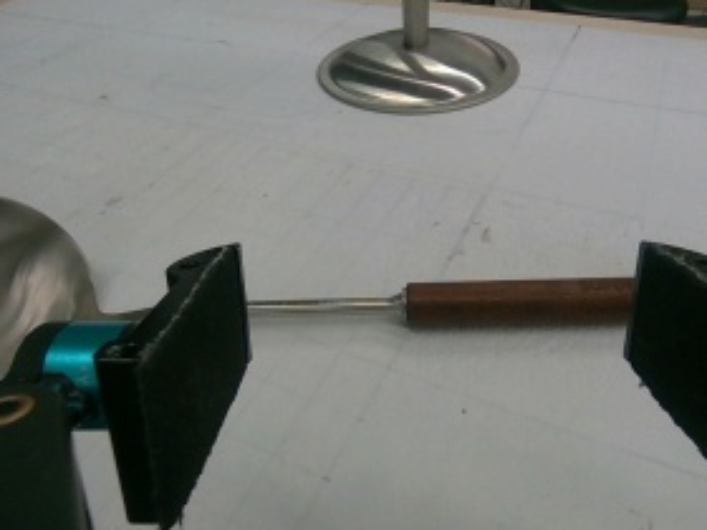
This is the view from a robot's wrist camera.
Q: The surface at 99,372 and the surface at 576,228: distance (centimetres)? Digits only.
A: 23.6
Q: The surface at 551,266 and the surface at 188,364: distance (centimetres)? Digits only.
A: 19.7
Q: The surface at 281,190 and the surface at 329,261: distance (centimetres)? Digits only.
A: 6.6
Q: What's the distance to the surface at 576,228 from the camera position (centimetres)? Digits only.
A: 25.6
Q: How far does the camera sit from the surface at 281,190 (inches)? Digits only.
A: 11.8
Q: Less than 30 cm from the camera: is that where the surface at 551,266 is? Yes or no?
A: yes
